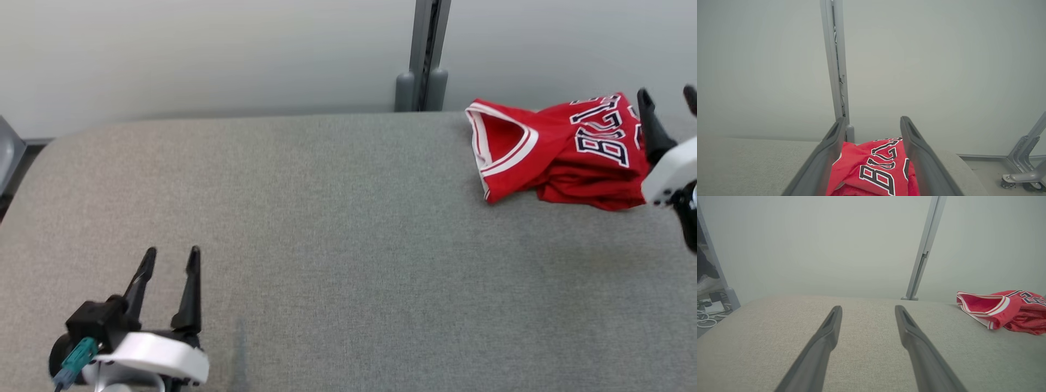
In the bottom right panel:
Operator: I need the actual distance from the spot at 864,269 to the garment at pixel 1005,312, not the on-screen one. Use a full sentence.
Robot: The distance of the spot at 864,269 from the garment at pixel 1005,312 is about 21.4 in.
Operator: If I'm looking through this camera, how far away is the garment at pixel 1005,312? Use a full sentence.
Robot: The distance from the camera to the garment at pixel 1005,312 comes out to 13.2 in.
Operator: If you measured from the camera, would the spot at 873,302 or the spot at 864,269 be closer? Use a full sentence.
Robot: Comparing the spot at 873,302 and the spot at 864,269, the smaller distance from the camera belongs to the spot at 873,302.
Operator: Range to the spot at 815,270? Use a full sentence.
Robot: The distance from the camera to the spot at 815,270 comes out to 26.0 in.
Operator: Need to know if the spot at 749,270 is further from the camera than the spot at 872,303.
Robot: Yes.
